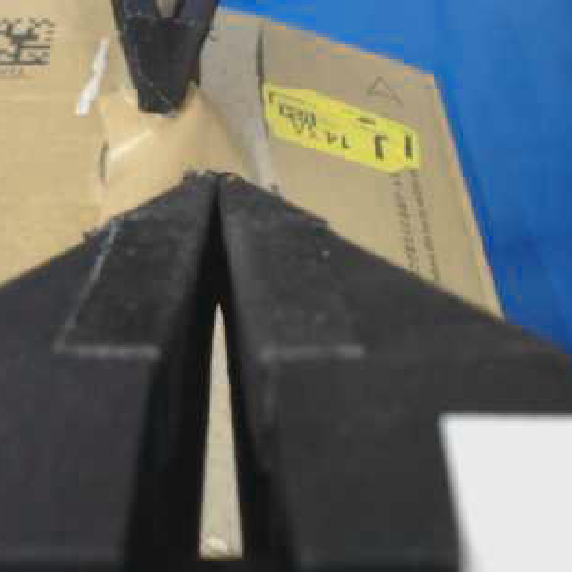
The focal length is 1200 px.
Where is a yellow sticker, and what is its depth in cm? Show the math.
Location: (307, 119)
Opposite edges: (264, 105), (417, 153)
Size in pixels = √((417 − 264)² + (153 − 105)²) = 160 px
Actual size ≈ 6.1 cm
Distance from the camera = focal length × actual size / size in pixels = 1200 × 6.1 / 160 = 45.8 cm
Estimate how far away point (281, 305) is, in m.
0.100
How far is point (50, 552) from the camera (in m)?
0.073
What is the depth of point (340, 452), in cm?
8.2
